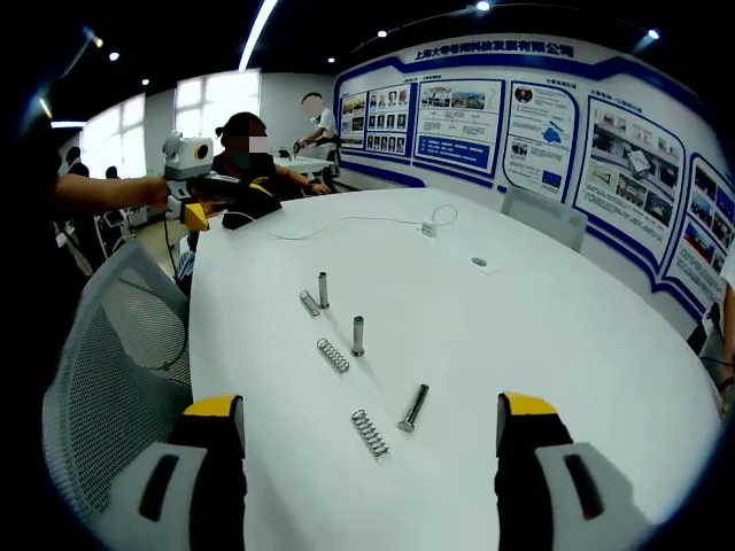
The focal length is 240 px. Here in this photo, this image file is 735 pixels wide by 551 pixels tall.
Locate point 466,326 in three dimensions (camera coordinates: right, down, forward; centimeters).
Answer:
(14.5, 6.4, 34.6)

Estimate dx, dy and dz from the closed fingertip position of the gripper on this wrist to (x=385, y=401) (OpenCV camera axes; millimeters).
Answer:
(11, 64, 116)

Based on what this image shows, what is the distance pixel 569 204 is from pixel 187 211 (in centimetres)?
228.4

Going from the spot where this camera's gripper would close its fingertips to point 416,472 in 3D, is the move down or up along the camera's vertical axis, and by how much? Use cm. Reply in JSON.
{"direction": "down", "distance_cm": 11.2}

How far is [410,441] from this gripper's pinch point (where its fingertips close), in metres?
0.124

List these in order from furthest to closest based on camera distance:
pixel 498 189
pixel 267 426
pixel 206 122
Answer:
pixel 206 122
pixel 498 189
pixel 267 426

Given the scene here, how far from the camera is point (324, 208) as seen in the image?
78.7 centimetres

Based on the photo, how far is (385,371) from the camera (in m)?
0.275

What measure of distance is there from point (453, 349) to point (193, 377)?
34.6cm

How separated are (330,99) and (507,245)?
4916 mm

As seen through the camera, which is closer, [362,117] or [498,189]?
[498,189]

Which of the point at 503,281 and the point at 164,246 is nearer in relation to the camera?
the point at 503,281

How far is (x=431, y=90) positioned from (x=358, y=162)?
1.982 metres

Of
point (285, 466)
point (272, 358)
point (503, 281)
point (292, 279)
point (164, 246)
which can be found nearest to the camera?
point (285, 466)

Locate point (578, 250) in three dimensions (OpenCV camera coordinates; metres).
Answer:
(0.913, -0.151, 0.775)

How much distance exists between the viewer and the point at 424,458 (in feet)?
0.607

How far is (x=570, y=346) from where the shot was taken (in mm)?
307

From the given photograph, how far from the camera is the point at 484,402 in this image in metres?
0.237

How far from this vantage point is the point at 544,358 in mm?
289

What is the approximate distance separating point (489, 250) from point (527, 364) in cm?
38.7

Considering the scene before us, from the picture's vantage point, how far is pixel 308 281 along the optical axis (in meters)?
0.419

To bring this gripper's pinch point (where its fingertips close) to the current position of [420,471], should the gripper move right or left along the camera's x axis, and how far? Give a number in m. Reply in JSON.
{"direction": "right", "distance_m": 0.042}

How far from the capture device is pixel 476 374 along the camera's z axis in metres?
0.271

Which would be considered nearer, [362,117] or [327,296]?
[327,296]

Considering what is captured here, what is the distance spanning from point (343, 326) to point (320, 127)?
9.335ft

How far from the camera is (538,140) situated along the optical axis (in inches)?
56.34

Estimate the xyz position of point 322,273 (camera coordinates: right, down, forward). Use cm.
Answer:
(-7.0, -1.6, 33.9)
